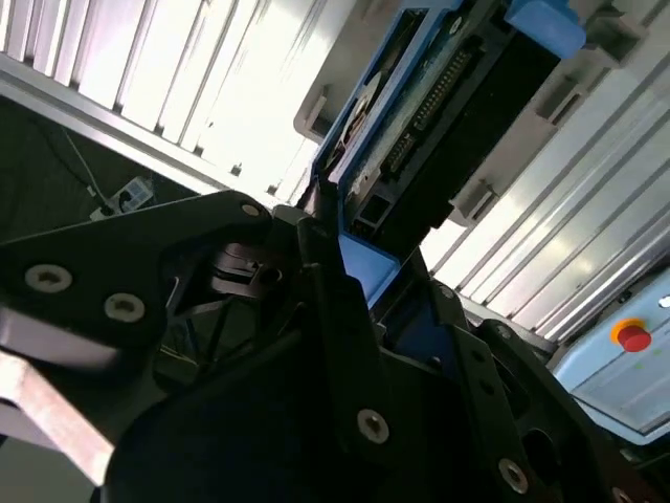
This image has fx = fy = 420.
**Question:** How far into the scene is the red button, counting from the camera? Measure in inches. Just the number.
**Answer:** 17.2

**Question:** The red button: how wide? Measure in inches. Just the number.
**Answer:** 1.1

